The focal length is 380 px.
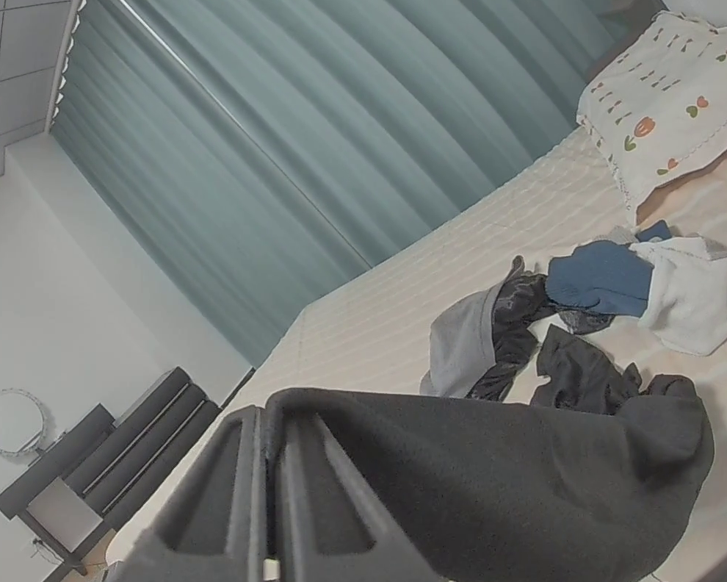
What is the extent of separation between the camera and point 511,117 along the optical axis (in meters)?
1.447

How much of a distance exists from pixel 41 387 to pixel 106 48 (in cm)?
253.5

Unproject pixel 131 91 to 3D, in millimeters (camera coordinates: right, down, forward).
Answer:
(-1449, -1255, 1892)

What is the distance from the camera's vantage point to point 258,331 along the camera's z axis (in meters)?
2.860

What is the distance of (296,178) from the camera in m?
1.934

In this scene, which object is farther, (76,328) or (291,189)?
(76,328)

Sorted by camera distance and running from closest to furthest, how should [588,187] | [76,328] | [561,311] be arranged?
[561,311], [588,187], [76,328]

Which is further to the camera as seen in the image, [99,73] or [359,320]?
[99,73]

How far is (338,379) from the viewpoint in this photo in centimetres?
109.2

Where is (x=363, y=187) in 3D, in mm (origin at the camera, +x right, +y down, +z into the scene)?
(9, -501, 1847)

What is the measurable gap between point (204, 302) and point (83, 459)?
1.496 metres

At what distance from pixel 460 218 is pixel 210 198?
1589mm

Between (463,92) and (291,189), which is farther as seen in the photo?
(291,189)

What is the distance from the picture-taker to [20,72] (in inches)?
63.64

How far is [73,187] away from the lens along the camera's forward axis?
2462 mm

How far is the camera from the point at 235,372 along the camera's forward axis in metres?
3.098

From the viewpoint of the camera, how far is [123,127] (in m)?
2.094

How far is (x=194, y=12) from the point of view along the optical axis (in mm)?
1474

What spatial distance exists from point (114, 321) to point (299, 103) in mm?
2388

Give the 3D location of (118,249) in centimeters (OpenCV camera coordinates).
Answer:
(-195.7, -27.6, 263.8)

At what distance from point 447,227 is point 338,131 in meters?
0.716

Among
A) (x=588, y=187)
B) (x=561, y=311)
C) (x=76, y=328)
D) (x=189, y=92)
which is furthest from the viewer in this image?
(x=76, y=328)

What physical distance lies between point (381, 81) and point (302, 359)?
46.94 inches
